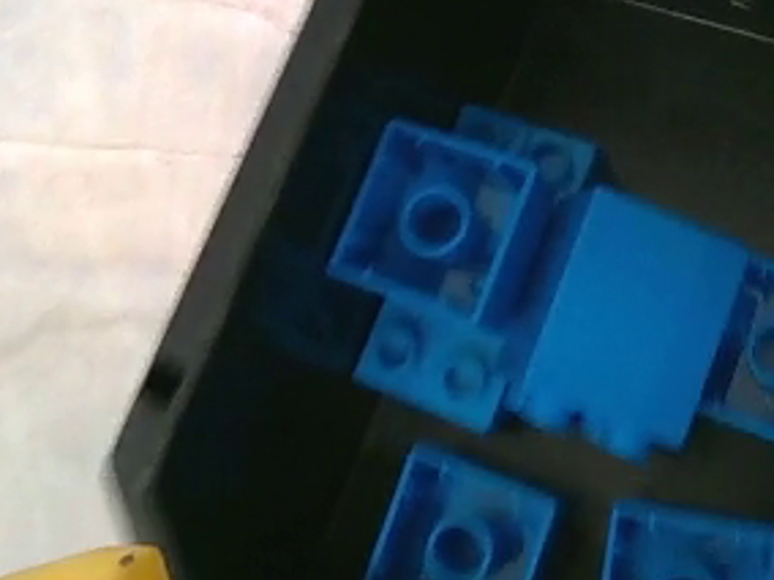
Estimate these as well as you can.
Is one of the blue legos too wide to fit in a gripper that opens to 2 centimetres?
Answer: yep
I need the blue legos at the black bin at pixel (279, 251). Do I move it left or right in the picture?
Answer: left
